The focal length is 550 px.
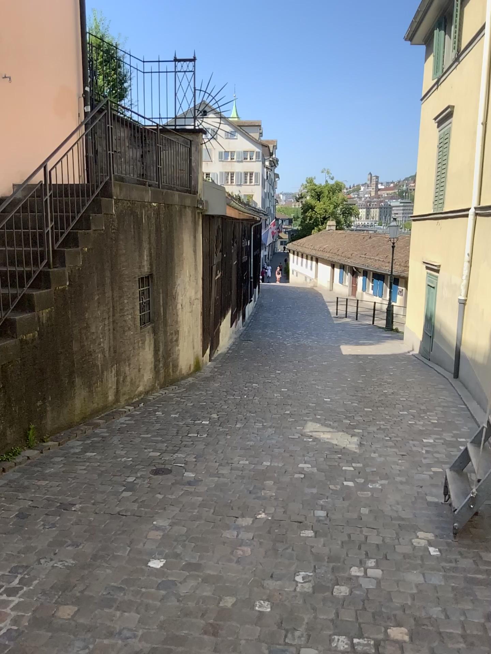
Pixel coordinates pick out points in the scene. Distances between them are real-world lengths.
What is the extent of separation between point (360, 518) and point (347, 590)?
2.86ft

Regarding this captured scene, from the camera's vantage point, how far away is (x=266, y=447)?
4996 mm

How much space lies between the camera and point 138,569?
282 centimetres

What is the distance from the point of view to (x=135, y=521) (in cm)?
341

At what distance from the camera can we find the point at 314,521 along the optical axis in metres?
3.44

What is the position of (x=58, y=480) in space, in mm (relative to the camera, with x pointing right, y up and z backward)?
(-1411, -1168, -4102)

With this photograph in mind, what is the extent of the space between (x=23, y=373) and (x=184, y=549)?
2.48m

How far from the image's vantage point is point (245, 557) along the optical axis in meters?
2.97

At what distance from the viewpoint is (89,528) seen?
3285 mm

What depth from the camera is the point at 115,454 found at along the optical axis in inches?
187

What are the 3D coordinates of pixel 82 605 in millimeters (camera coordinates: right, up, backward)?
(-756, -1288, -2504)

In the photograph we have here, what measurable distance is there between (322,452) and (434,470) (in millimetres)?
951

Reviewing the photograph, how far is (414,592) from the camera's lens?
8.69 feet

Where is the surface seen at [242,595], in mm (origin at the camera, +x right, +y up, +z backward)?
(-17, -1289, -2600)

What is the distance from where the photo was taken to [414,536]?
326 cm
